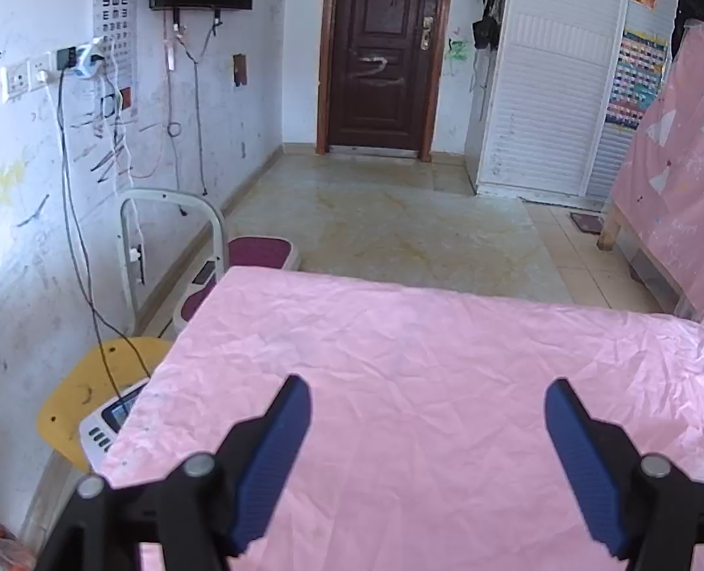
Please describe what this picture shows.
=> The picture shows two dark gripper fingers with blue pads above a surface covered in creased pink fabric, in a room with marked white walls, a brown door, a white cabinet and a yellow seat on the left.
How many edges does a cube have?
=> Twelve edges
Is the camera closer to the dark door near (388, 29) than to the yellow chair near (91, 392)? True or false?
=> false
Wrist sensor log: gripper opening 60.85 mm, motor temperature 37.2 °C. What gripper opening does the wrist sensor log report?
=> The wrist sensor log reports a gripper opening of 60.85 mm.
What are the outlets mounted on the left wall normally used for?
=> They are normally used to supply electrical power to devices that are plugged in.
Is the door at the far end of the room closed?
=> Yes, the door at the far end of the room is closed.
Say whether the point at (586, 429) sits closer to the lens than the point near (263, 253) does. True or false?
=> true
